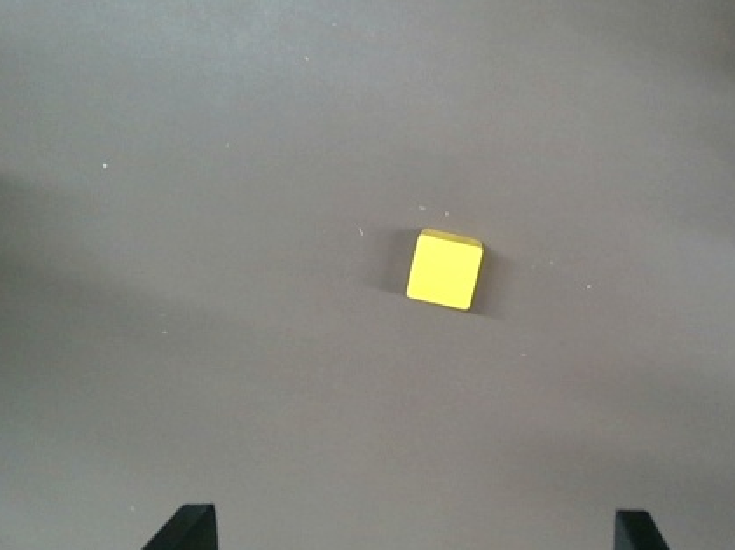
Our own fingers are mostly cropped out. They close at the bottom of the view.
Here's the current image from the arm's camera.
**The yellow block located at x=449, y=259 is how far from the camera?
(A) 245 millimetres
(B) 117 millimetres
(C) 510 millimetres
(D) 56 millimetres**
C

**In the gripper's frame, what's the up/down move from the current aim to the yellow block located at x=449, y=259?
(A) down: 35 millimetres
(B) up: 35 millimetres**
B

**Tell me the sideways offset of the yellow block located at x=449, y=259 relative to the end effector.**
right: 1 millimetre

